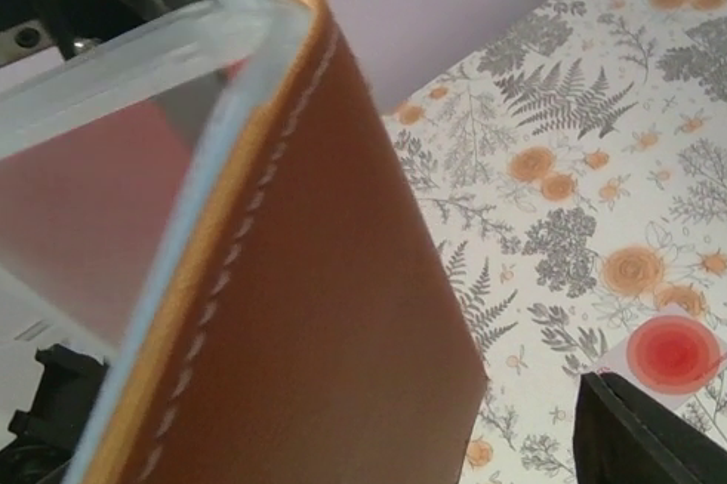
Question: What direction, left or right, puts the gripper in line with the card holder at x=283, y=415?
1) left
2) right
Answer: 1) left

